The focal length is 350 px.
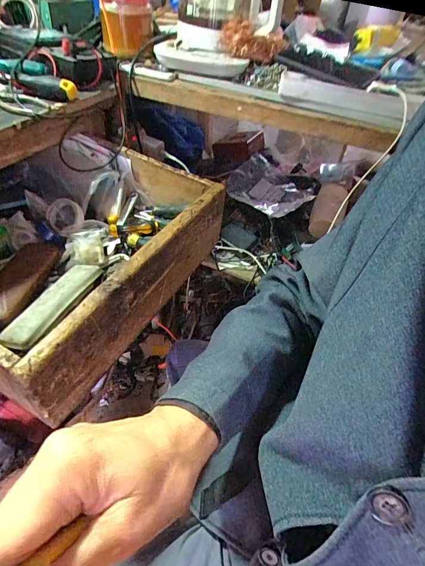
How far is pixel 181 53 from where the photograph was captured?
0.62 metres

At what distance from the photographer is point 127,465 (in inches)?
7.81

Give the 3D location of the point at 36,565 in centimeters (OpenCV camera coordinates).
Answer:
(-8.9, 14.2, 17.7)

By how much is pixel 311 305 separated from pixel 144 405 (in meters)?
0.82

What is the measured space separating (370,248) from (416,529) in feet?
0.55

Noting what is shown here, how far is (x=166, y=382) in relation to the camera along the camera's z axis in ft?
3.56

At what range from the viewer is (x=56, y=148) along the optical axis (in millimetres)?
577

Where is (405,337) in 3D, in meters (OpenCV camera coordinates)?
(0.108, 0.031, 0.198)

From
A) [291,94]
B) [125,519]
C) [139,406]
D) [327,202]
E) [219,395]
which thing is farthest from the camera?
[139,406]

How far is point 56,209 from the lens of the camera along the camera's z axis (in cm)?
57.8

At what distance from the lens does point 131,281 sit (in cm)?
41.8

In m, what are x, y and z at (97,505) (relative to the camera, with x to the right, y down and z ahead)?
(-0.062, 0.119, 0.188)

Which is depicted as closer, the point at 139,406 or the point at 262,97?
the point at 262,97

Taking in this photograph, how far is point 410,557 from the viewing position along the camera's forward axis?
0.18 metres

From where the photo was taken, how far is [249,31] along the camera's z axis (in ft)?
2.00

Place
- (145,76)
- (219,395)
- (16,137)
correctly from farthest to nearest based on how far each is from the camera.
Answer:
(145,76), (16,137), (219,395)

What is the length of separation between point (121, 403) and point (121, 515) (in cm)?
89.2

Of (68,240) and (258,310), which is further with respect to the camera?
(68,240)

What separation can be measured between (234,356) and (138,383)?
83.9cm

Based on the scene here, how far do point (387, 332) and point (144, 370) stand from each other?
3.162 feet

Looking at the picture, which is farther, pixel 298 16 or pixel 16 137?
pixel 298 16

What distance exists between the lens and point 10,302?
0.45 m

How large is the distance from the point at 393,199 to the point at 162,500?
24.3cm
